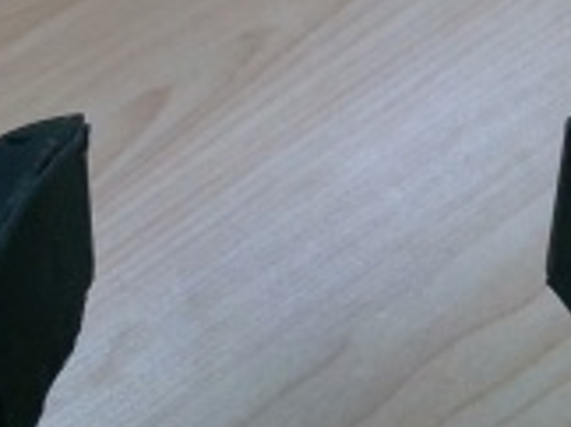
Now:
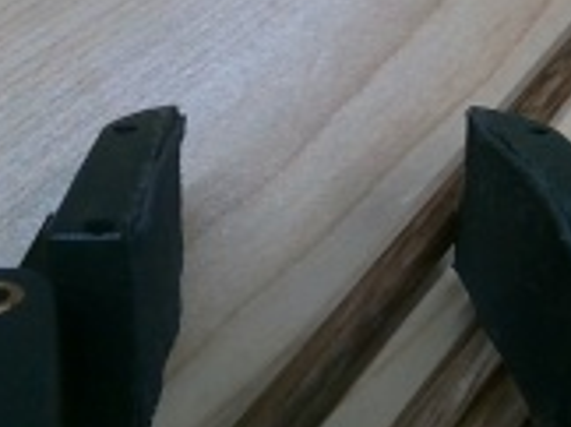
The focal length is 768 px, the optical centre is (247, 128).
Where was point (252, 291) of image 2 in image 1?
out of view
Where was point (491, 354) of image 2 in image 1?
on the gripper
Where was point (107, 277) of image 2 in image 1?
on the gripper
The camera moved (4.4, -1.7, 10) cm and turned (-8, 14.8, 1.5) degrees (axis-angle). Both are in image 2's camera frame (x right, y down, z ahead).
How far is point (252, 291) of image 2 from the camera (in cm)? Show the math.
Match in image 1: out of view, so can't triangulate
Estimated depth ~ 10.8 cm
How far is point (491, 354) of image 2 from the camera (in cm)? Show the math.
Match in image 1: it moves with the camera, so can't triangulate
Estimated depth ~ 10.4 cm
